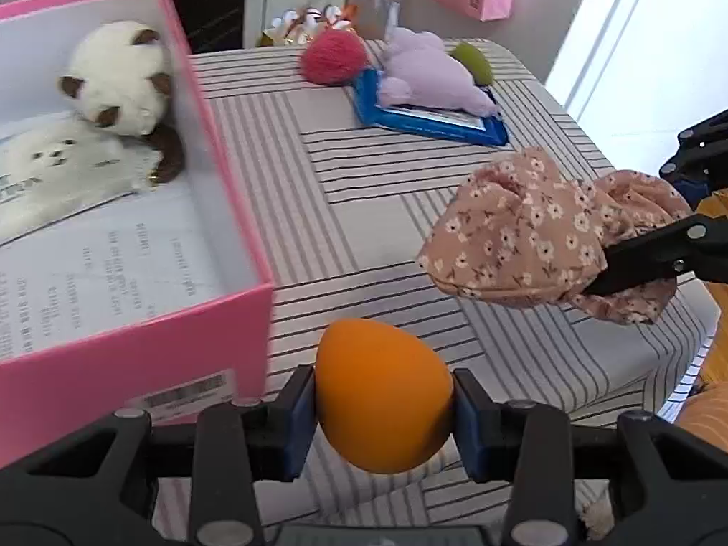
Teleop here, how wide is the fuzzy pink plush @ (333, 57) so I can set the jaws?
A. 9.3cm
B. 5.7cm
C. 24.4cm
D. 15.1cm
=> B. 5.7cm
Range to the fuzzy pink plush @ (333, 57)?
A. 27.7cm
B. 43.6cm
=> B. 43.6cm
Let me check the distance from the fuzzy pink plush @ (333, 57) to the white round plush @ (115, 69).
A. 12.5cm
B. 19.1cm
=> B. 19.1cm
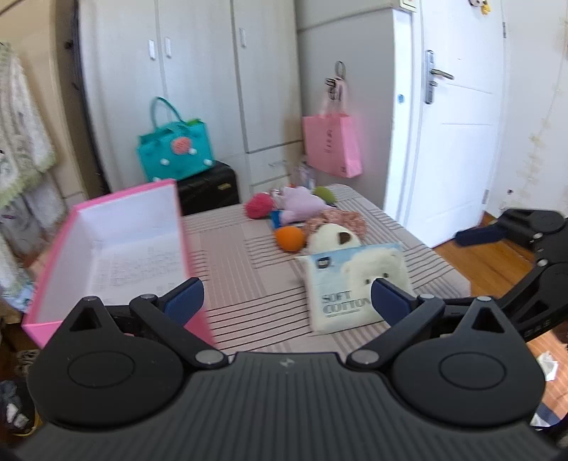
Range to the teal bag @ (176, 151)?
A. 42.5cm
B. 63.3cm
C. 94.2cm
=> C. 94.2cm
Let me check the distance from the orange ball @ (290, 239) to the teal bag @ (176, 151).
A. 163.2cm
B. 33.7cm
C. 74.2cm
D. 359.0cm
=> C. 74.2cm
